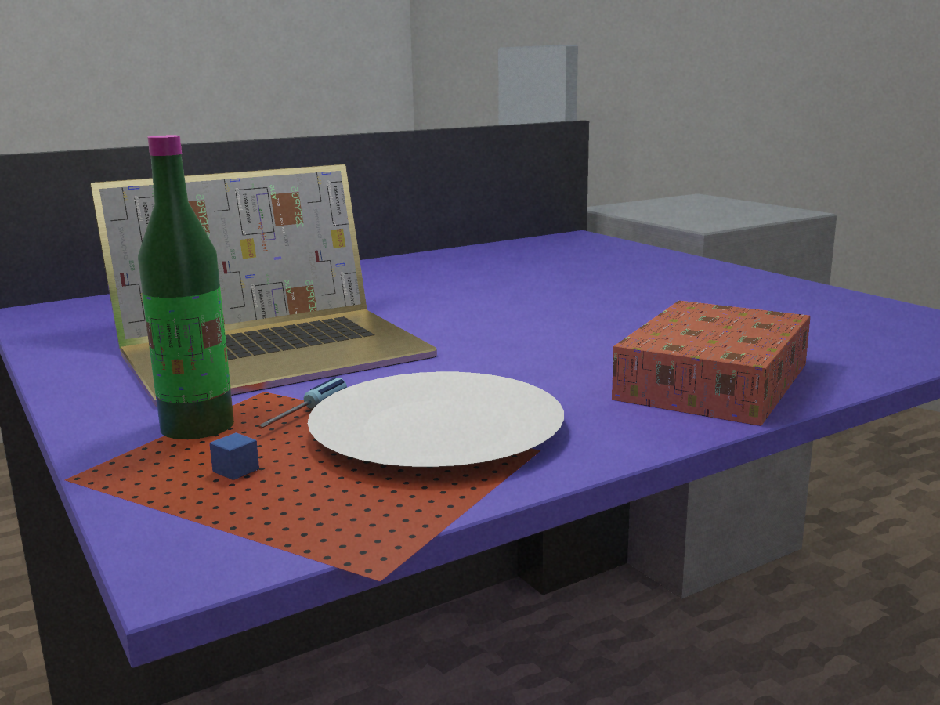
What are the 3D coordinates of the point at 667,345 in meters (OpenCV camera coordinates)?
(0.216, -0.007, 0.997)

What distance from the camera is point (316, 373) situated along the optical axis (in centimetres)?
110.0

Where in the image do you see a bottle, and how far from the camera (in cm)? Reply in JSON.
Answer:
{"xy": [182, 307], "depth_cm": 89.2}

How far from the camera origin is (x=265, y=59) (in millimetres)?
3639

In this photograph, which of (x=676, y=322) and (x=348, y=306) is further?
(x=348, y=306)

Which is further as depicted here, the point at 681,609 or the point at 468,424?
the point at 681,609

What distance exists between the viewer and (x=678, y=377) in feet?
3.190

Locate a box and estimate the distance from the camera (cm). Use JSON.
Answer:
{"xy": [712, 361], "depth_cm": 94.8}

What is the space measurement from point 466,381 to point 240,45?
291.5 cm

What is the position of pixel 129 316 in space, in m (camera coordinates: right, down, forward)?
(-0.455, -0.048, 1.213)

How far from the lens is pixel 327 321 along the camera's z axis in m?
1.307

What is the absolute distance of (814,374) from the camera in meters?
1.093

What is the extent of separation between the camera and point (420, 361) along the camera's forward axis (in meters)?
1.166

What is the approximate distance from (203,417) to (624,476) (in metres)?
0.429

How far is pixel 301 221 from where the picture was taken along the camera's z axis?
1.324 metres

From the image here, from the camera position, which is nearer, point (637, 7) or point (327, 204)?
point (327, 204)

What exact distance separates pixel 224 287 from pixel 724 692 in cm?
125.9

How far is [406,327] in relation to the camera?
4.318ft

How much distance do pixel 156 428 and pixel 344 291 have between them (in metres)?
0.451
